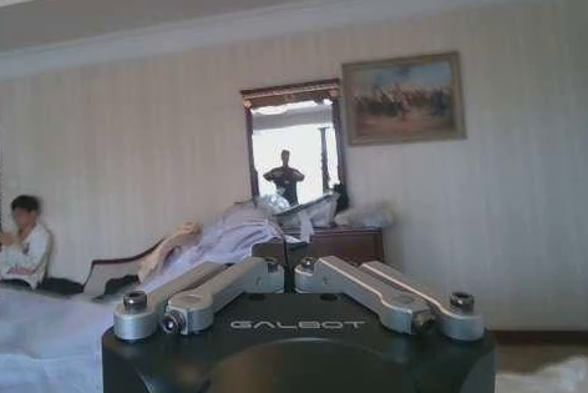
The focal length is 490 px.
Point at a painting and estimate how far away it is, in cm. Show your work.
Pixel: (403, 96)
Edges: (344, 106), (460, 94)
Size in the image = √((460 - 344)² + (106 - 94)²) = 117 px
Actual size ≈ 80.7 cm
Depth = focal length × actual size / size in the image = 490 × 80.7 / 117 = 338.0 cm
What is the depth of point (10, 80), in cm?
442.3
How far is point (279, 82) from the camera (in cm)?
374.0
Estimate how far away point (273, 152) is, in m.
3.680
